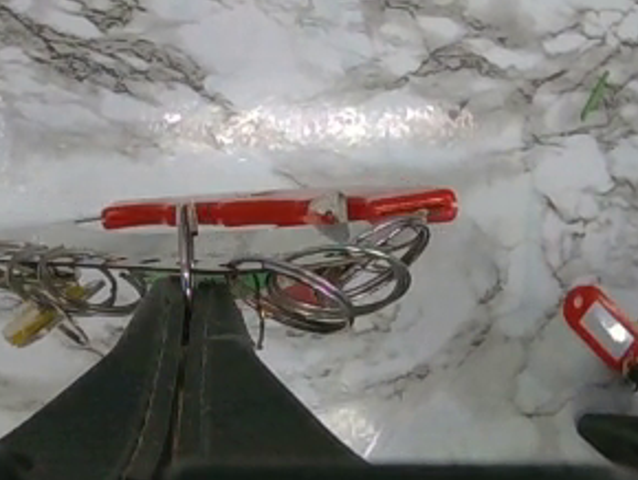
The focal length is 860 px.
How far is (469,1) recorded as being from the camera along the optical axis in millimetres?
385

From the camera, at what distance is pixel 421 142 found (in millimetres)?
377

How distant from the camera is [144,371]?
101 millimetres

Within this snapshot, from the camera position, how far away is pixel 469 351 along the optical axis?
391mm

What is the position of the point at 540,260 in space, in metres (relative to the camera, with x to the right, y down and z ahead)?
(0.100, 0.009, 0.405)

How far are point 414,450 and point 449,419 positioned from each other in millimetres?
21

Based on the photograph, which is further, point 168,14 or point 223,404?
point 168,14

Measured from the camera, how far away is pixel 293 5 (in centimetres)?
35.0

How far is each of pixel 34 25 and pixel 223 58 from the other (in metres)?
0.075

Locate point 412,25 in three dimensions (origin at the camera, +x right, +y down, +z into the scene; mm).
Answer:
(40, -93, 373)

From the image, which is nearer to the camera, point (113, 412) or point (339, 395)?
point (113, 412)

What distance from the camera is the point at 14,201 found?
1.006 feet

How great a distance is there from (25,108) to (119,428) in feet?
0.816

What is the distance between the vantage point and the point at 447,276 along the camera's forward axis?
385mm

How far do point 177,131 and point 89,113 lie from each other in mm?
35

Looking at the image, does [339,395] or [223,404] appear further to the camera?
[339,395]

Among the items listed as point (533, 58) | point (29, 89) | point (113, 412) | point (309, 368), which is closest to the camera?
point (113, 412)

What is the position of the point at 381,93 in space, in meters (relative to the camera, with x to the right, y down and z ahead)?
(0.026, -0.062, 0.368)

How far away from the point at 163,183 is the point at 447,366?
14.9 centimetres

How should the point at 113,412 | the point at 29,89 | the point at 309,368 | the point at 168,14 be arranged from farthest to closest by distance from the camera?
the point at 309,368 > the point at 168,14 > the point at 29,89 > the point at 113,412

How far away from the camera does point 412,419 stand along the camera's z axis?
380 millimetres

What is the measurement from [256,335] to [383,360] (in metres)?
0.060

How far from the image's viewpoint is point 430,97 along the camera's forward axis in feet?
1.240
